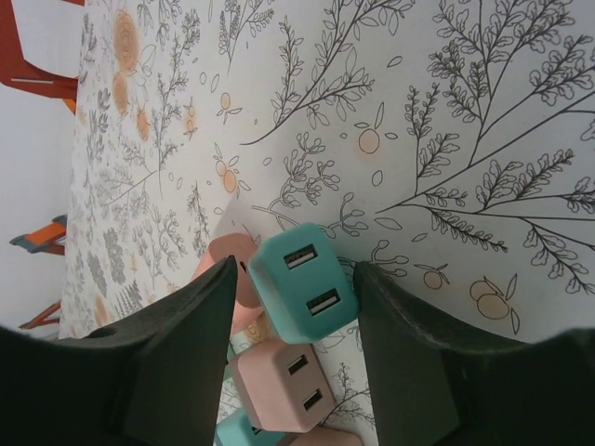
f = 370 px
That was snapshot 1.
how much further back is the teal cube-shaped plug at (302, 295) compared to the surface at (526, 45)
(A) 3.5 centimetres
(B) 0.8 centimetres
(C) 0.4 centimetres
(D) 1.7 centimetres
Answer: A
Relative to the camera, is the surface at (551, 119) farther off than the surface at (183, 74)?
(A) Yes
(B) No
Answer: B
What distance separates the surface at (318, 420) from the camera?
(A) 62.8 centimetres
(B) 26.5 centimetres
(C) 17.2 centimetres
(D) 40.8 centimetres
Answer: C
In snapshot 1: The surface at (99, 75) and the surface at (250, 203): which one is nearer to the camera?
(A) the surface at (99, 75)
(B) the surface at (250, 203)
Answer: B
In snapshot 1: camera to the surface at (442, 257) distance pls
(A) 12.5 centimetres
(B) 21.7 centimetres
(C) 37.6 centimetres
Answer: A
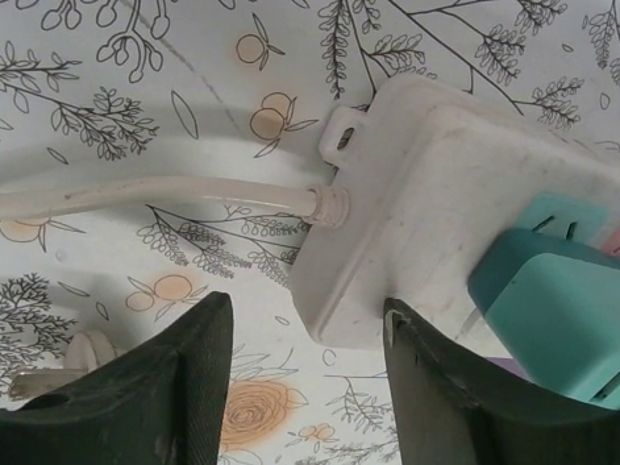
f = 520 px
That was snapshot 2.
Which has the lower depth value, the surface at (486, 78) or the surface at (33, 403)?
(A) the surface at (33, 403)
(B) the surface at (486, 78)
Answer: A
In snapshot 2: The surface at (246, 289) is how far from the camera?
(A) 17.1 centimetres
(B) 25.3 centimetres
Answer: A
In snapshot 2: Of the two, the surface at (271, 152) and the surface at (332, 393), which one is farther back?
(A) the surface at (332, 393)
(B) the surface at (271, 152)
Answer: A
